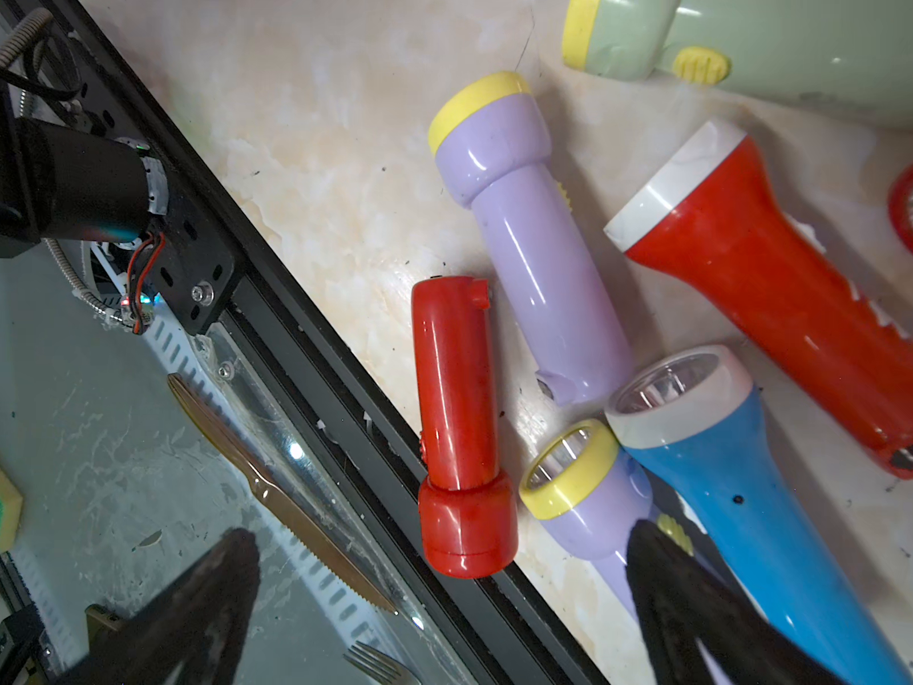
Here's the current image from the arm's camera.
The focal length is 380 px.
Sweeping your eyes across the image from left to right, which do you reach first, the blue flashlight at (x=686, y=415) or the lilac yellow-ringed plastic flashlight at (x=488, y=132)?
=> the lilac yellow-ringed plastic flashlight
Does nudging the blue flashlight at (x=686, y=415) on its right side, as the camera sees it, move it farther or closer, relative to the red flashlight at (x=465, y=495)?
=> closer
